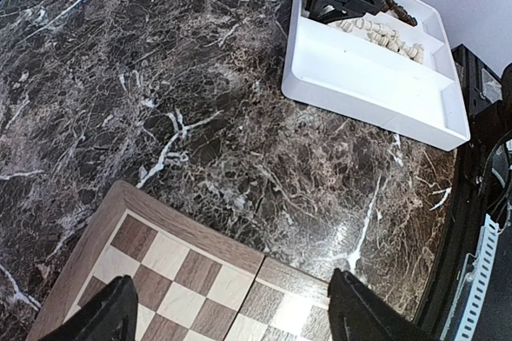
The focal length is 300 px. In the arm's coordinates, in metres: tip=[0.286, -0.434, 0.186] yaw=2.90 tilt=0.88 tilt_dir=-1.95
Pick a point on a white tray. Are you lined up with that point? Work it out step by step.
White tray: pixel (336, 71)
Where the gripper would land if lowered straight down: (203, 278)
Error right in the image ~ 0.164 m
Error up in the image ~ 0.231 m
Image right, in the arm's axes = (cos(yaw), sin(yaw)) = (cos(2.90), sin(2.90)) = (-0.971, 0.239)
Image up, in the arm's axes = (-sin(yaw), cos(yaw)) = (-0.239, -0.971)
Move = error right * image right + error up * image up = 0.164 * (-0.971, 0.239) + 0.231 * (-0.239, -0.971) = (-0.214, -0.185) m
New position = tip + move = (0.286, -0.434) + (-0.214, -0.185) = (0.072, -0.619) m
Distance to move = sqrt((-0.214)**2 + (-0.185)**2) = 0.283 m
Lined up (within 0.02 m)? 0.283 >= 0.02, so no
